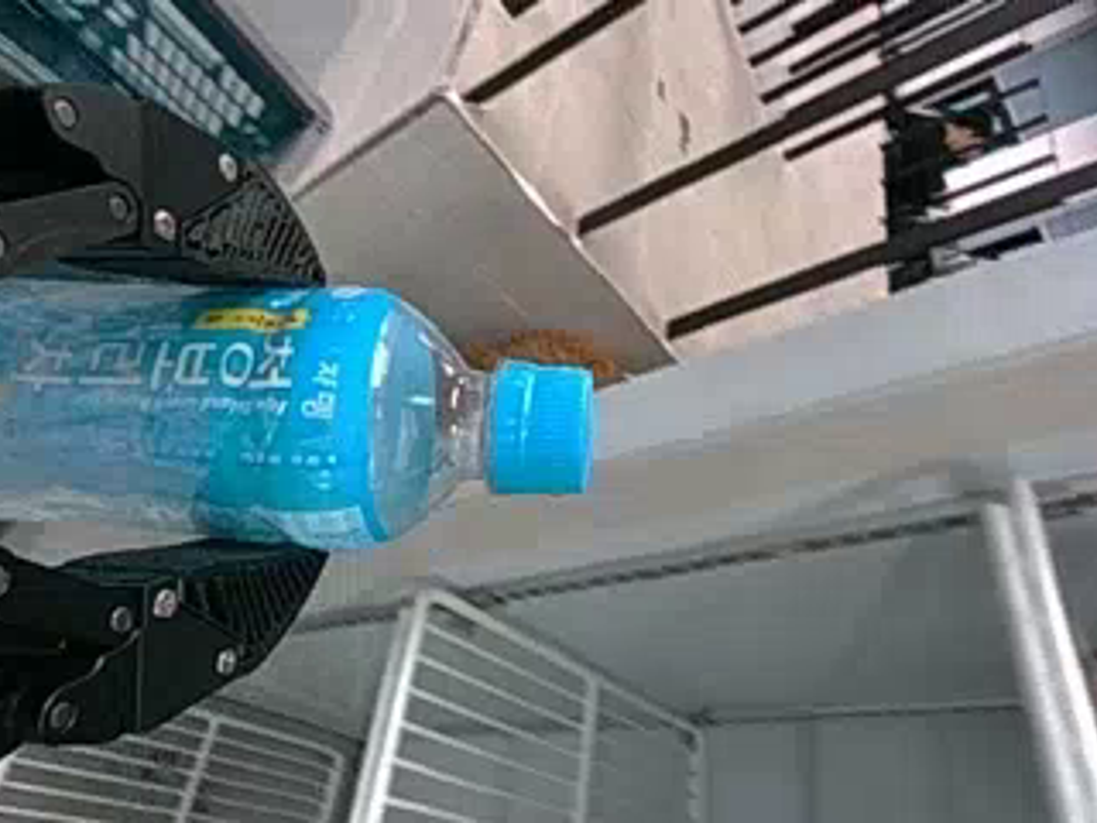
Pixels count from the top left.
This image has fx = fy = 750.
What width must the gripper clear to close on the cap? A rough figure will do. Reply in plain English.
A gripper closing on the cap needs an opening of about 2 cm.
